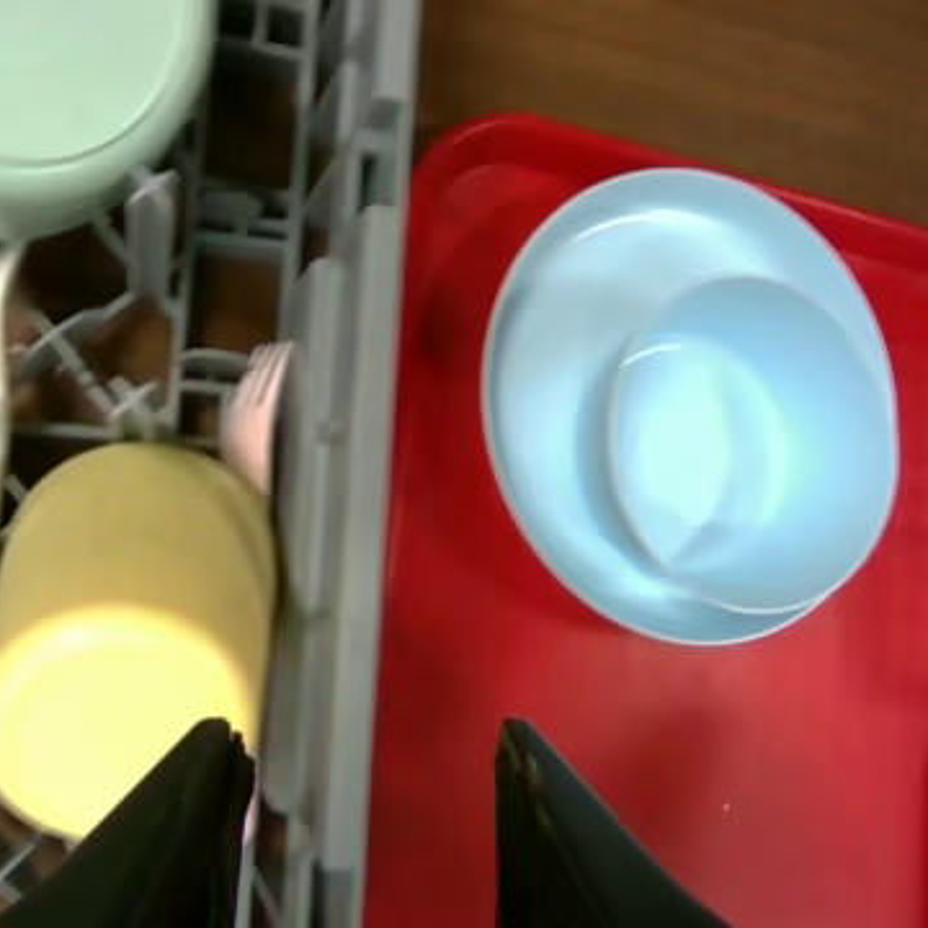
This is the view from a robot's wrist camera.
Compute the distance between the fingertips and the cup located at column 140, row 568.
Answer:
Around 0.103 metres.
